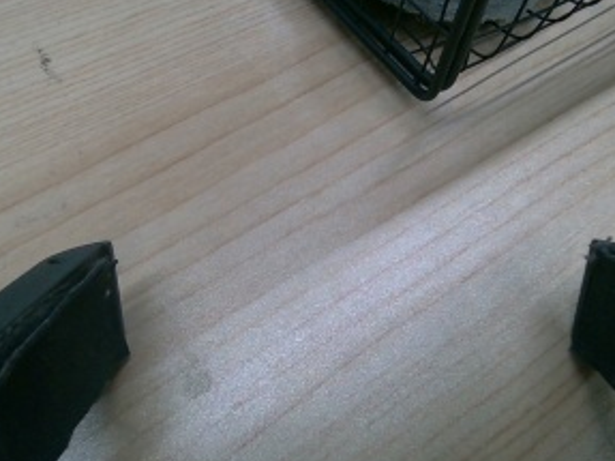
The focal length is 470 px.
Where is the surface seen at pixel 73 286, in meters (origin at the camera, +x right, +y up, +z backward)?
(-0.035, -0.008, -0.069)

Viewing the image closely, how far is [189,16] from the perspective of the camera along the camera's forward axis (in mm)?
144

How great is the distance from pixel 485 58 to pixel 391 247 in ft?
0.221

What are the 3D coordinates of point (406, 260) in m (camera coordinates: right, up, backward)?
(0.023, -0.007, -0.108)

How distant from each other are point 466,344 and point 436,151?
0.050m

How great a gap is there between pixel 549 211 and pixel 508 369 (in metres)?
0.041

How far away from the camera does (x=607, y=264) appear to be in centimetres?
8.0

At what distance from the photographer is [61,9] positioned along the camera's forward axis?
145 millimetres

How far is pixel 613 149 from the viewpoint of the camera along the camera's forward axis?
12.2 cm

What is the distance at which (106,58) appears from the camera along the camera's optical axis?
0.444 ft

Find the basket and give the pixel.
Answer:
[431,39]

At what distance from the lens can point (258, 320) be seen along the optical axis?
101 mm

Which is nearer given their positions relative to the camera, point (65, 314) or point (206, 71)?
point (65, 314)

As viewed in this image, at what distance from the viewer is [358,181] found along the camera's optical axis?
0.118 metres

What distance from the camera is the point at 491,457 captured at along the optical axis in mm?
89

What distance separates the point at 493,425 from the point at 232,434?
52mm

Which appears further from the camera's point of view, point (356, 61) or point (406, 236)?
point (356, 61)

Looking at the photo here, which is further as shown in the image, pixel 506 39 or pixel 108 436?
pixel 506 39
